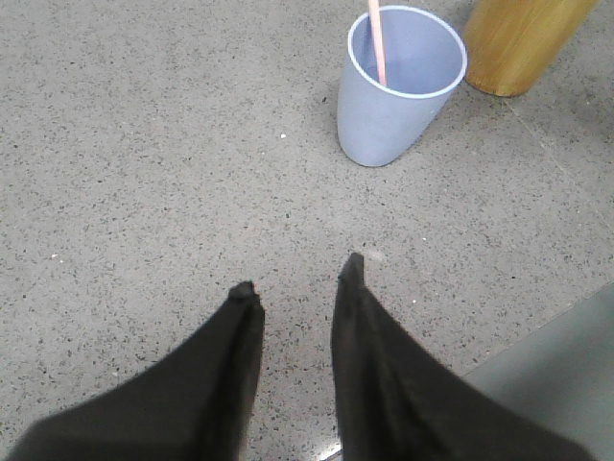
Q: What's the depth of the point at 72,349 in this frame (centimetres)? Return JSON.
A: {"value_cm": 30.2}
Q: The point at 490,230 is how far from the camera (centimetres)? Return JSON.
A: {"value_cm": 37.3}
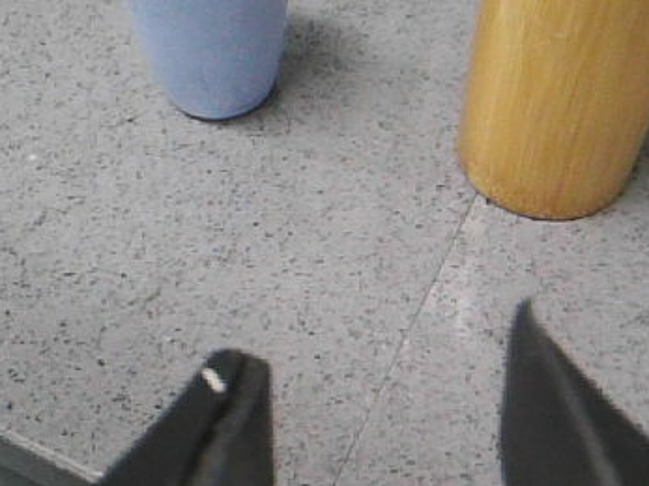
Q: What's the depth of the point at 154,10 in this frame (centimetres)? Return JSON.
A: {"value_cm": 37.3}
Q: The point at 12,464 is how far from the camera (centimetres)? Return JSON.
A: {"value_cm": 36.4}
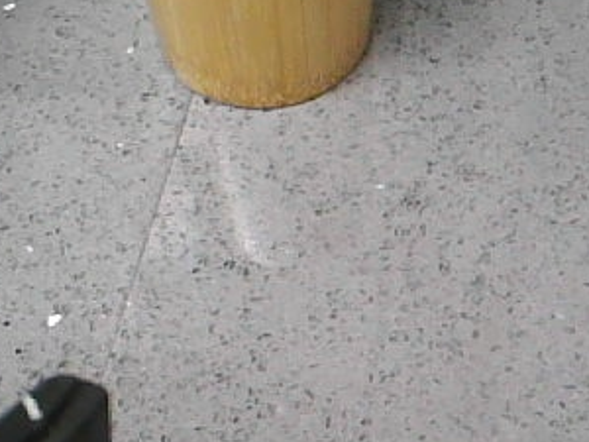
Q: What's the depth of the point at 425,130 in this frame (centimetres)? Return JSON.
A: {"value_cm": 33.5}
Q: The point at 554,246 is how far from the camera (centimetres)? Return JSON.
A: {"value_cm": 31.0}
